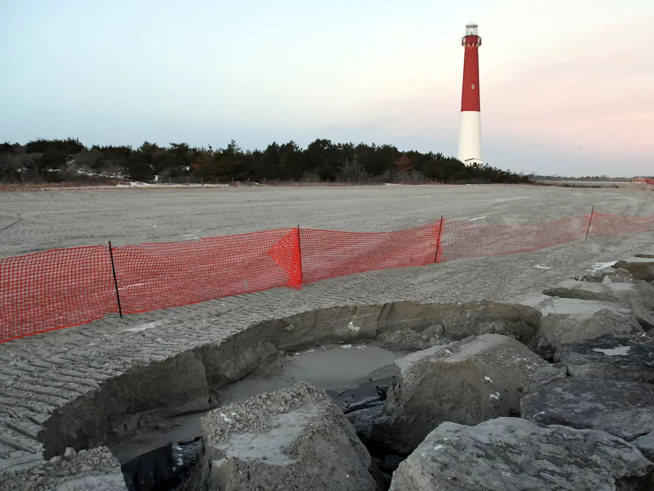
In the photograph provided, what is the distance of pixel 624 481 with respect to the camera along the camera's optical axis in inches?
86.3

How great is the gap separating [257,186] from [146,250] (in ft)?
53.0

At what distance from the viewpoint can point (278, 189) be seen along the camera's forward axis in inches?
940

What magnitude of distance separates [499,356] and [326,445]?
184 centimetres

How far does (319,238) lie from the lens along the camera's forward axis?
1038 centimetres

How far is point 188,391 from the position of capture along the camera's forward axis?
4362 millimetres

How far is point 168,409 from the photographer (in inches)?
167

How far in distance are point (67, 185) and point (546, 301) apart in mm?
20687

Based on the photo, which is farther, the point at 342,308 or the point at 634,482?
the point at 342,308

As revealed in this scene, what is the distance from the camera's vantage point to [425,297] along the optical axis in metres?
6.26

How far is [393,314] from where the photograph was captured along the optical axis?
6.03 m

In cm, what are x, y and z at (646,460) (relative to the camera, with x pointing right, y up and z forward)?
(162, -108, 231)

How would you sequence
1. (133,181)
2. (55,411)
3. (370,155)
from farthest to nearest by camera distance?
(370,155), (133,181), (55,411)

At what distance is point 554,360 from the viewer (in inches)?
167

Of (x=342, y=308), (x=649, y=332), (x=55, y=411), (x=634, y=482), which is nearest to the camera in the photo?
(x=634, y=482)

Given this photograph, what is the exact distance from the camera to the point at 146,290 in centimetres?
631

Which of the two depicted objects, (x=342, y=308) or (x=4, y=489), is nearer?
(x=4, y=489)

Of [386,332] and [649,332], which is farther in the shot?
[386,332]

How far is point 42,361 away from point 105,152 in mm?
28595

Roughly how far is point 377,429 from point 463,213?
530 inches

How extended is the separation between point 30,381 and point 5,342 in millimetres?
1133

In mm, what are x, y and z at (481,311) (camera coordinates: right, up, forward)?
(1979, -848, 5938)

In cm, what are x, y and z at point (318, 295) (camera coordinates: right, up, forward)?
(-12, -68, 636)
